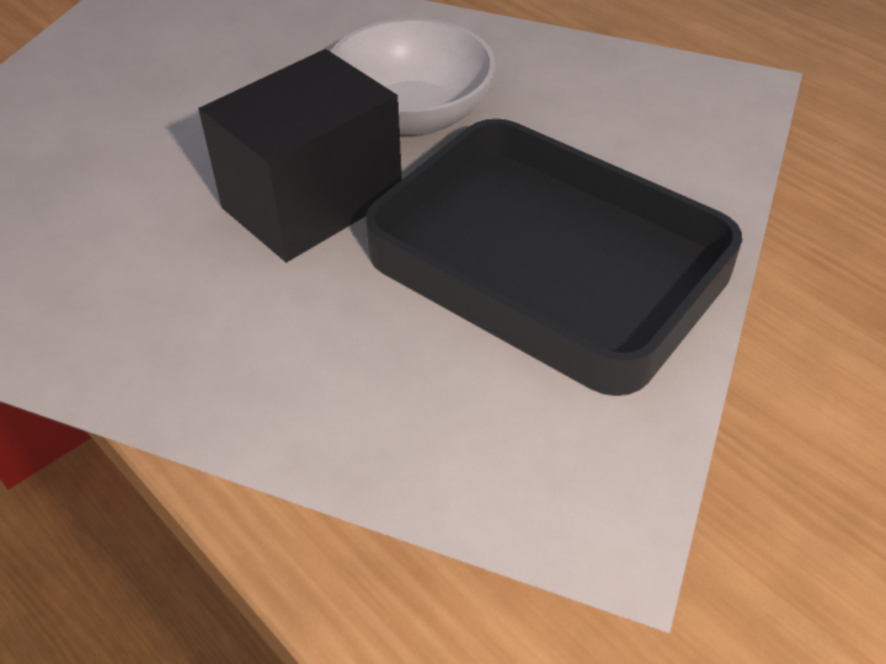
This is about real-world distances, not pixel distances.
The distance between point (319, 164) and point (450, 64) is 16 cm.
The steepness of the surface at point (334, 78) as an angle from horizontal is 0°.
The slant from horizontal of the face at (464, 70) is 52°.
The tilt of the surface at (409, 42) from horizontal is 64°.
